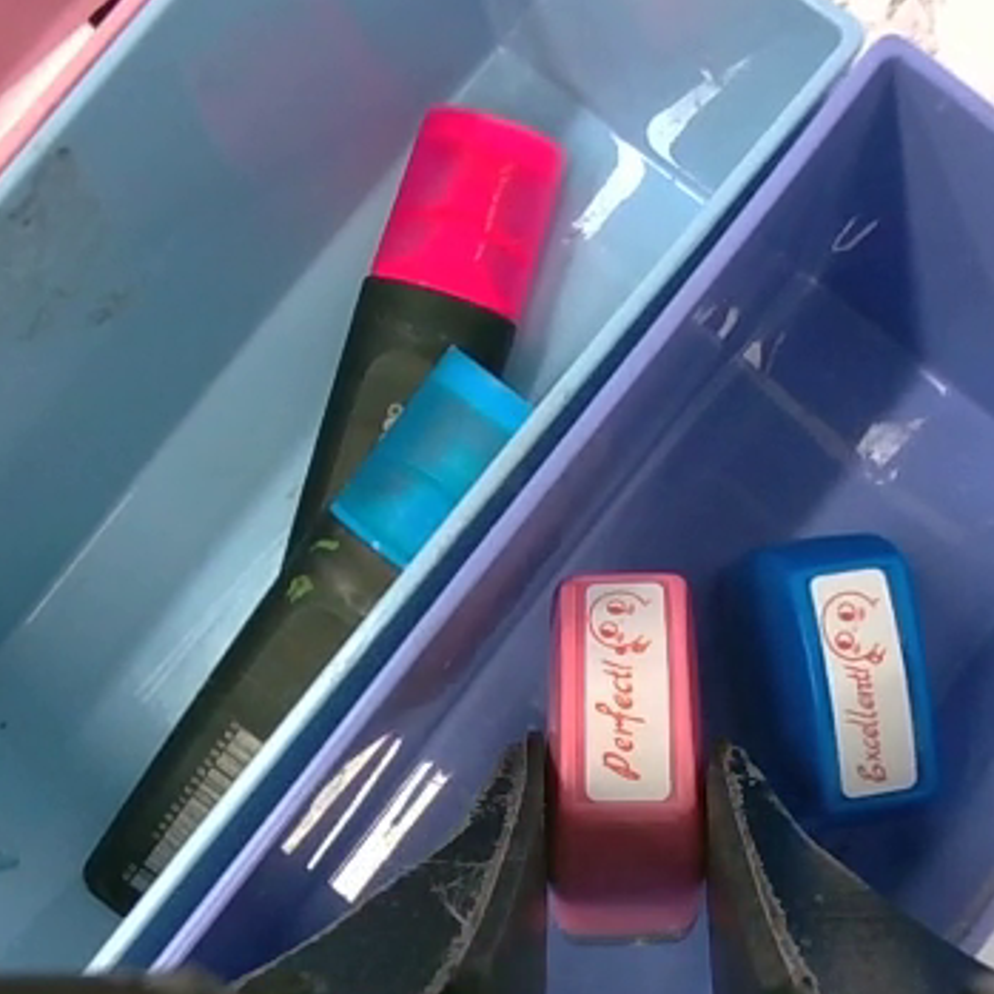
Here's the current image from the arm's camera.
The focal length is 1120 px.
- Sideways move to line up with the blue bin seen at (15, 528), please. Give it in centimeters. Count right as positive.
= -10.2
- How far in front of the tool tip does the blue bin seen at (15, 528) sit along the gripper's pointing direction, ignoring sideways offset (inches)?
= 2.0
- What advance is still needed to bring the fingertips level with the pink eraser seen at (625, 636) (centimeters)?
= 0.8
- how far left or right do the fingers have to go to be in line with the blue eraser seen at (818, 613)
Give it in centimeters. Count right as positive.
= +2.4
